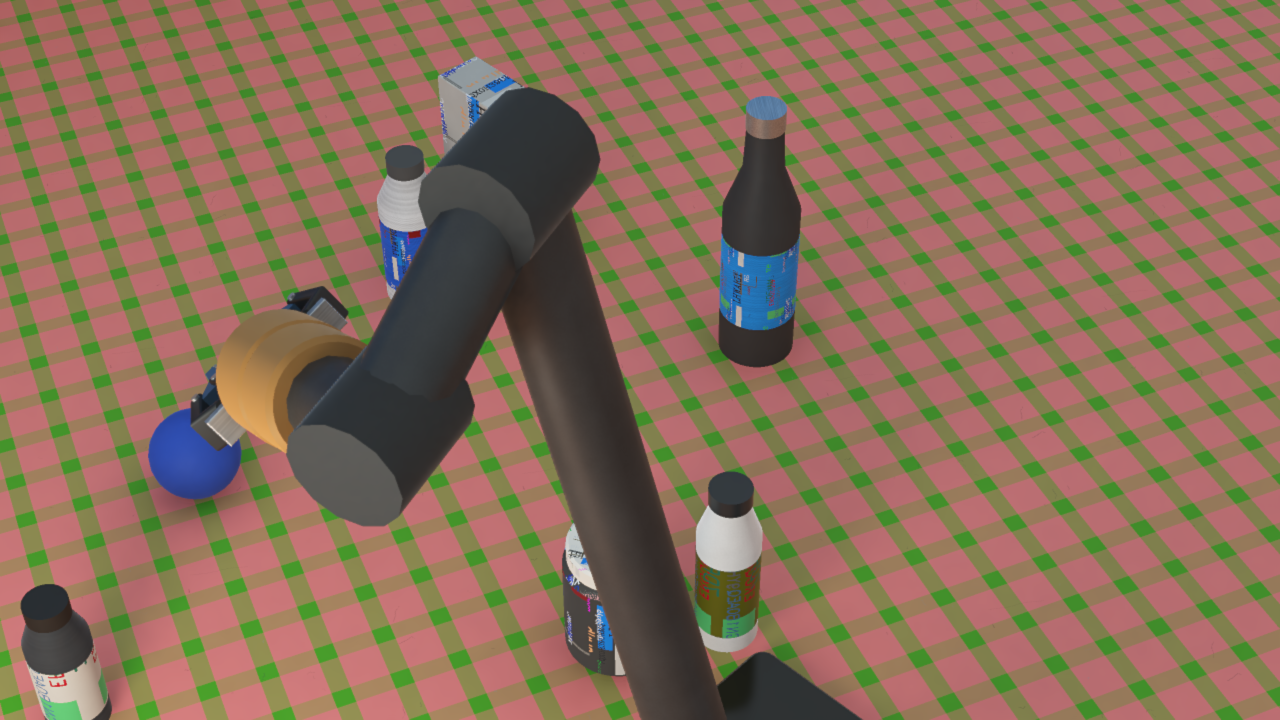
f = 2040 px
(1) Which is farther away in this picture, the spot at pixel (92, 494) or the spot at pixel (1053, 176)?
Solution: Looks like the spot at pixel (1053, 176).
(2) How far is the ball at (190, 459) from me, looking through this camera?
Solution: It's about 1.48m away.
(3) Which is nearer to the camera, would you say: the bottle at (62, 657) or the spot at pixel (596, 2)?
Solution: Closer: the bottle at (62, 657)
(4) the camera and the spot at pixel (57, 394) more than 2.2m apart? (Y/N)
Solution: N
(5) Let me know whether the spot at pixel (724, 526) is farther from the camera than 2m. (Y/N)
Solution: N
(6) How far are the ball at (190, 459) and the bottle at (62, 657) from each other?
Solution: It comes to 0.21m.
(7) Please compare the spot at pixel (634, 683) and the spot at pixel (937, 363) and say which is nearer to the camera.
Solution: Going with the spot at pixel (634, 683).
